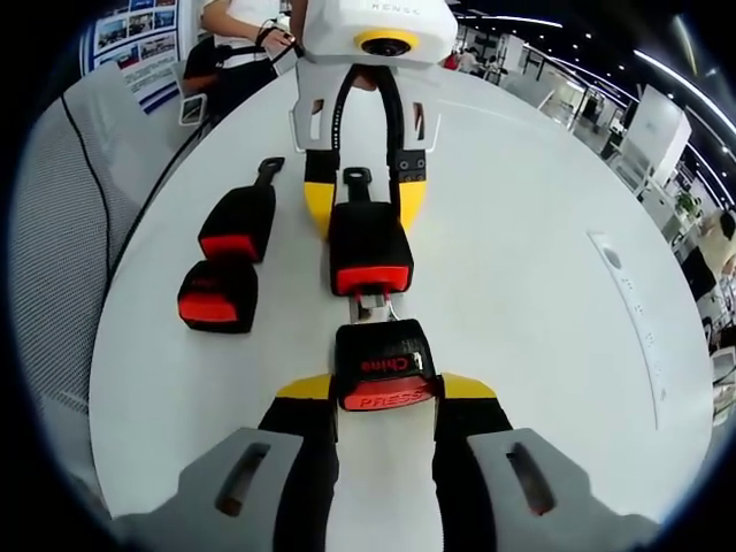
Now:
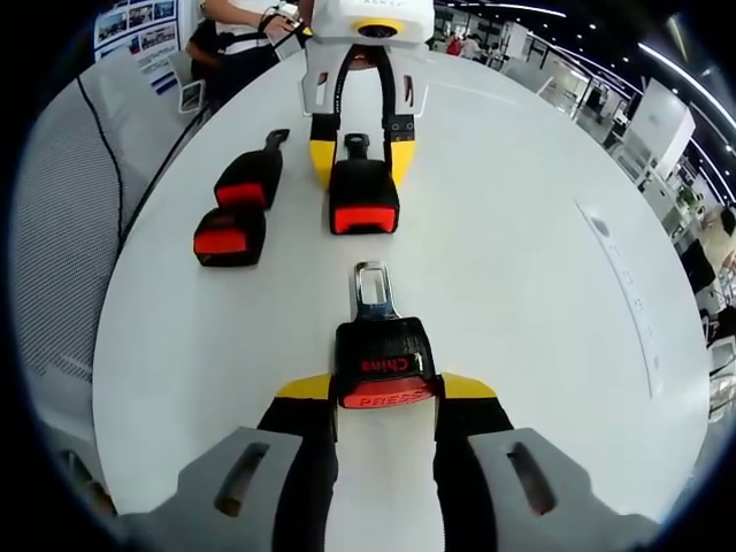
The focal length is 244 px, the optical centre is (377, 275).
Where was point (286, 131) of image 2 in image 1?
[281, 160]
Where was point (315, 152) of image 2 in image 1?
[311, 196]
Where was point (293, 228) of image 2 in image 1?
[289, 285]
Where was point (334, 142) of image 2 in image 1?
[332, 184]
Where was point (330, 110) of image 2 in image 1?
[327, 146]
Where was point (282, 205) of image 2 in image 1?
[275, 251]
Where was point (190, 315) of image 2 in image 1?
[183, 383]
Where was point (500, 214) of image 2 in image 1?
[516, 256]
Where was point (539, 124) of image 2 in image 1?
[543, 142]
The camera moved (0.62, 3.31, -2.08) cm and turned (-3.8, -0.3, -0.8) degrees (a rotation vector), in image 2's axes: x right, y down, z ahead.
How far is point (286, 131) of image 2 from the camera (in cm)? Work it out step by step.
In image 1: (281, 160)
Lens distortion: too large to triangulate
Depth ≈ 26.2 cm
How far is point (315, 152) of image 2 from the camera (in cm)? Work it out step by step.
In image 1: (311, 196)
Lens distortion: too large to triangulate
Depth ≈ 17.8 cm
